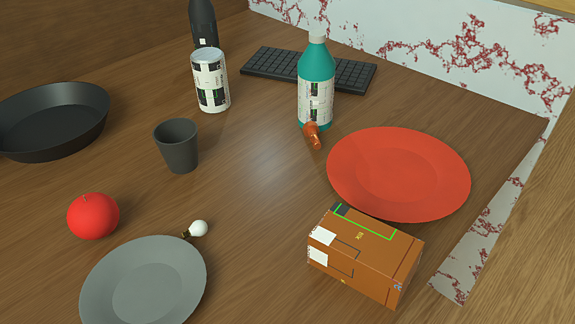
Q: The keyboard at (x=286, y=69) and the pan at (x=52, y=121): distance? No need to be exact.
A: around 512 mm
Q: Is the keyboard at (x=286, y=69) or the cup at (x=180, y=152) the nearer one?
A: the cup
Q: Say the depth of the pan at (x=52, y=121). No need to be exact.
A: around 843 mm
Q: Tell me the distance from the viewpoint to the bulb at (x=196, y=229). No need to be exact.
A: around 599 mm
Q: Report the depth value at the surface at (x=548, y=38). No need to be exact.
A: around 744 mm
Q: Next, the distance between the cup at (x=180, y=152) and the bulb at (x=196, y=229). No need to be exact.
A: around 145 mm
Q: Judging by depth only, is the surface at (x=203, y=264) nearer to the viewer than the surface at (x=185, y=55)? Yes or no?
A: yes
